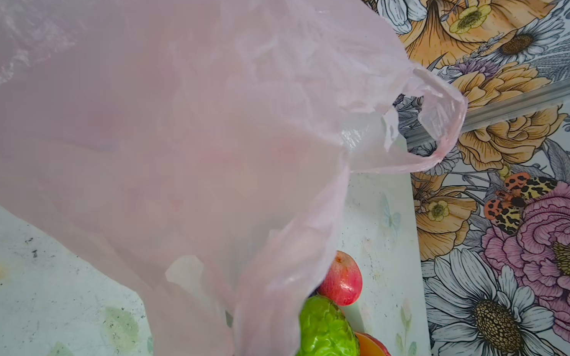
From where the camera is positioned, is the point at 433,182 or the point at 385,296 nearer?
the point at 385,296

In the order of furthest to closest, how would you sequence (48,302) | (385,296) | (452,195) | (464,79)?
1. (452,195)
2. (464,79)
3. (385,296)
4. (48,302)

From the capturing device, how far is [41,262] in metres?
0.195

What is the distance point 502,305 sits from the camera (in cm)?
68.4

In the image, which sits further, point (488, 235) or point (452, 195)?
point (452, 195)

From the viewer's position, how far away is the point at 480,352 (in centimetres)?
68.5

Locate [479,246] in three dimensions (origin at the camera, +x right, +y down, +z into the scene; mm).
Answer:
(517, 173, 745)

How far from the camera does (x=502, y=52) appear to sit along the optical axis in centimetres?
62.3

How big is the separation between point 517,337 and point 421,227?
30.7 centimetres

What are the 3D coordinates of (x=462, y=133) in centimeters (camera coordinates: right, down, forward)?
(54.1, -12.8, 84.8)

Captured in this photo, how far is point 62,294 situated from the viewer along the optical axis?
0.660ft

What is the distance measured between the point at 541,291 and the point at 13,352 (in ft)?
3.025

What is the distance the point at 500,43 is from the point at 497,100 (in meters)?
0.218

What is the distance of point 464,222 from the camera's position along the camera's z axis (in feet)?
2.566

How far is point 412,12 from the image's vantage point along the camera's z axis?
21.19 inches

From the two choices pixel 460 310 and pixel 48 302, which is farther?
pixel 460 310

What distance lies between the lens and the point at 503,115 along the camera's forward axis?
2.550 ft

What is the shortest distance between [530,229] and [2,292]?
95.6cm

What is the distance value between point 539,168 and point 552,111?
0.143 meters

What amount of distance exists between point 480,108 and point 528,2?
0.323 metres

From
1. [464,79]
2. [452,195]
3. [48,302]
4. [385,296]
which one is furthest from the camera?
[452,195]

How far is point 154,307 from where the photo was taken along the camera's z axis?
21.7 cm

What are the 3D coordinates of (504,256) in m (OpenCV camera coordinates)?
(0.549, 0.185, 0.706)
